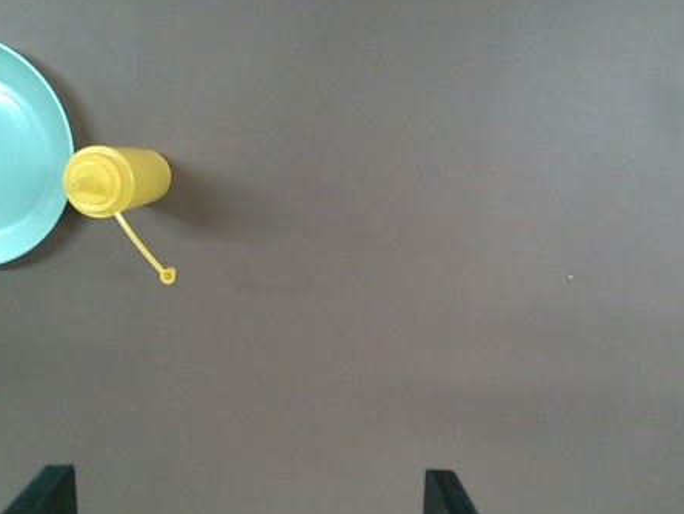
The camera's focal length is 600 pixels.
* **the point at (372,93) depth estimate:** 51.9 cm
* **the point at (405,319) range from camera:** 55.6 cm
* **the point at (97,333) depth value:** 54.1 cm
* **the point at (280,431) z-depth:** 56.9 cm
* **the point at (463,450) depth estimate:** 58.3 cm
